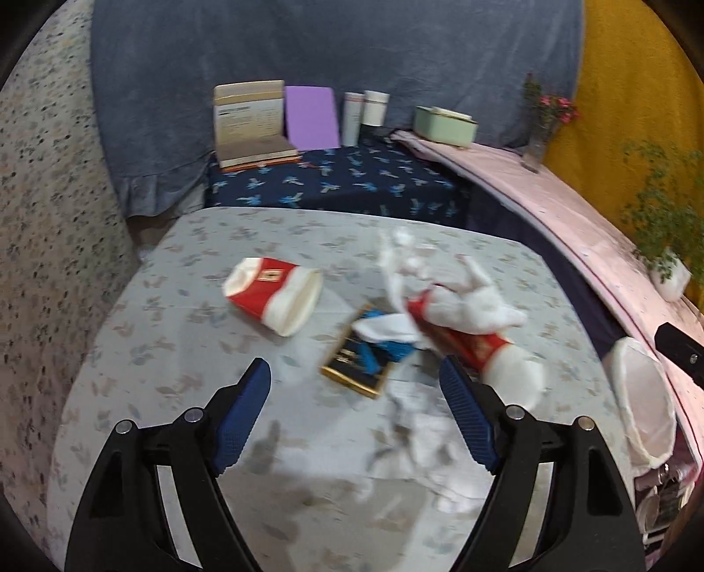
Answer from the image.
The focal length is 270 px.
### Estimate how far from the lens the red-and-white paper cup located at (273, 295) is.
The camera is 9.5 inches from the red-and-white paper cup located at (273, 295).

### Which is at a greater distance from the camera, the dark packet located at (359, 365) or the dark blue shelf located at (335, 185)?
It would be the dark blue shelf.

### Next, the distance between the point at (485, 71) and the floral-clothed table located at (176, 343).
Estimated: 48.8 inches.

